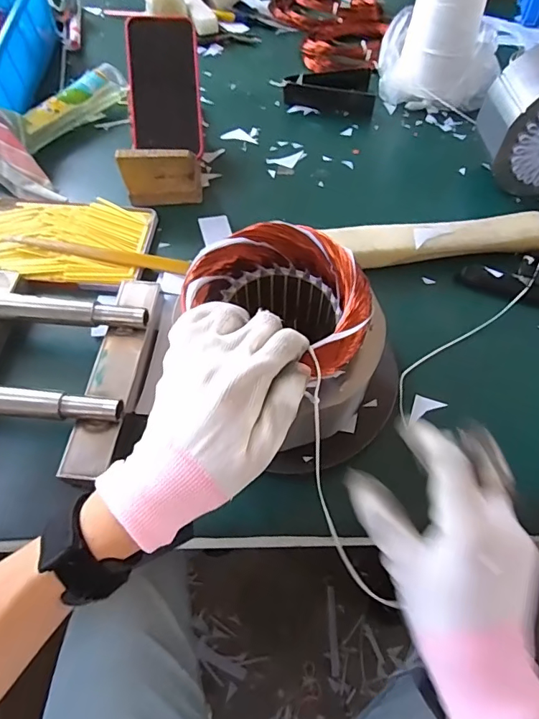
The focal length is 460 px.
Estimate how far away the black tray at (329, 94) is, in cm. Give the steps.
Opposite edges: (283, 96), (375, 96)
Actual span: about 13.2 cm
Span in the image = 375 - 283 = 92 px
Distance = focal length * actual span / span in the image = 460 * 13.2 / 92 = 66.0 cm
